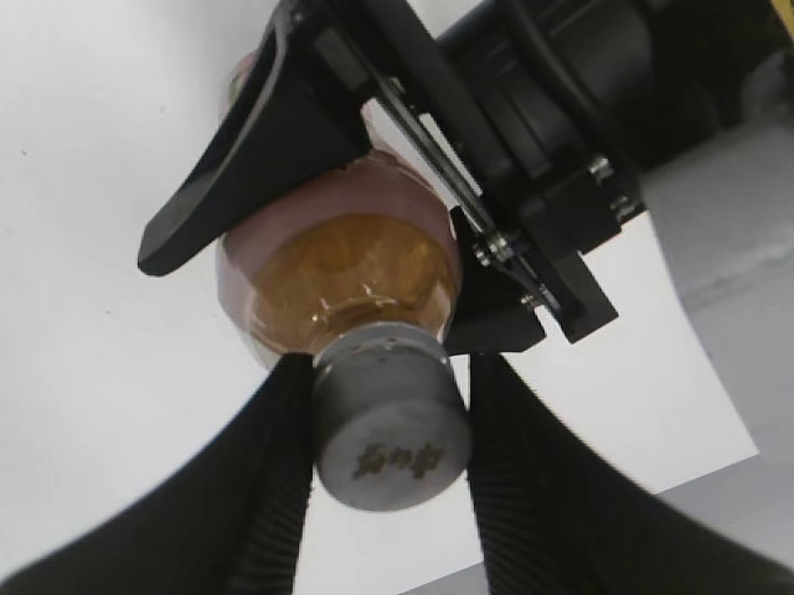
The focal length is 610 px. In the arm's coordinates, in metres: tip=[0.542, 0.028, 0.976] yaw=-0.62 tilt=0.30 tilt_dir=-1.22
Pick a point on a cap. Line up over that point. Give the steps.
Cap: at (392, 427)
Spot straight below the gripper: (394, 402)
Offset right in the image ≈ -0.005 m
Offset up in the image ≈ 0.010 m (as if seen from straight overhead; perspective puts the point's pixel below the landing spot)
Image right, in the arm's axes = (cos(yaw), sin(yaw)) = (cos(-0.62), sin(-0.62)) = (0.814, -0.581)
Image up, in the arm's axes = (-sin(yaw), cos(yaw)) = (0.581, 0.814)
Move = offset right · image right + offset up · image up = -0.005 · (0.814, -0.581) + 0.010 · (0.581, 0.814) = (0.002, 0.011) m
Goal = tip + move = (0.542, 0.028) + (0.002, 0.011) = (0.544, 0.039) m
Distance to move = √(0.002² + 0.011²) = 0.011 m
Lined up to begin with (within 0.02 m)? 0.011 < 0.02, so yes
